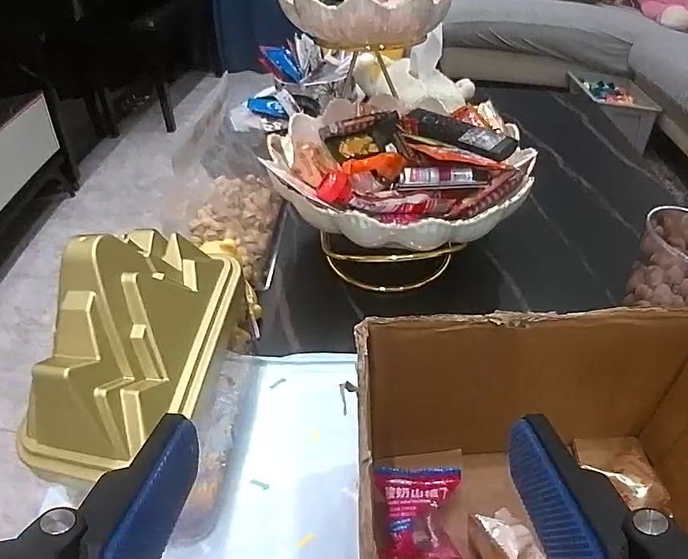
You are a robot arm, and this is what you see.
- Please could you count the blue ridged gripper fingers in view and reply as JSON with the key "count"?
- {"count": 2}
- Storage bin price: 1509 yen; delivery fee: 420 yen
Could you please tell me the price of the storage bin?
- The storage bin costs 1509 yen.
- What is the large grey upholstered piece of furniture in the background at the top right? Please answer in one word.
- Sofa
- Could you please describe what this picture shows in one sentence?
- A gripper reaches over a dark table holding an open cardboard box with a few packets inside, a gold-coloured angular plastic piece, and a white scalloped bowl full of snacks and small items.
- Need to know the nearer one: the spot at pixel column 501, row 31 or the red packet at column 419, row 519.
- the red packet at column 419, row 519
